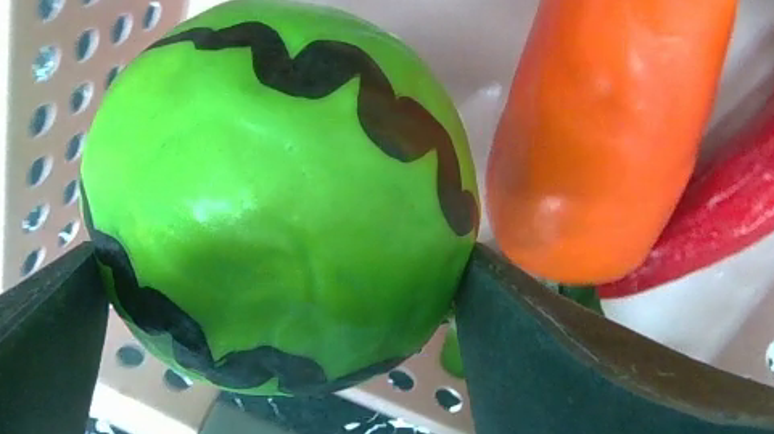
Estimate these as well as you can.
The green round watermelon toy at pixel <282, 193> appears at a camera distance of 10.6 cm.
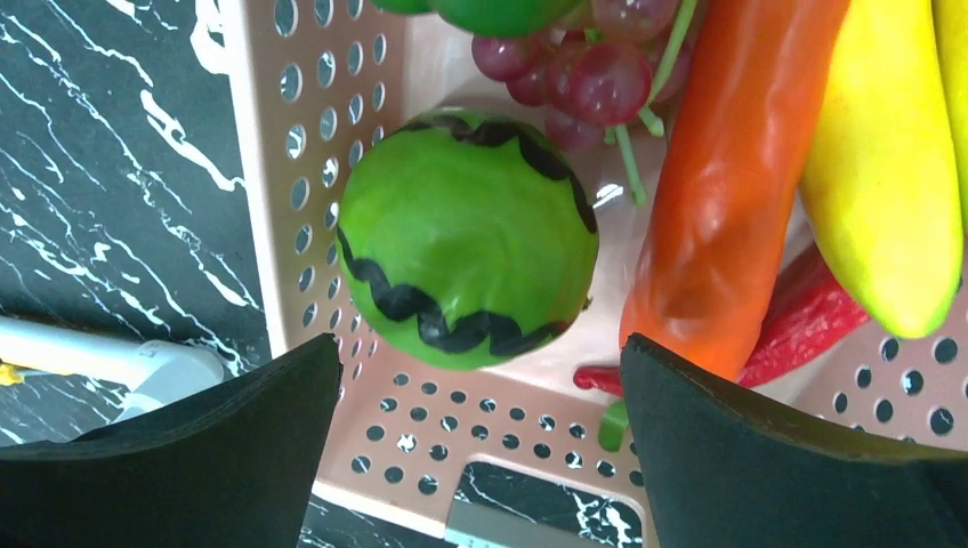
The basket at pixel <368, 65> appears at a camera distance of 14.9 cm.
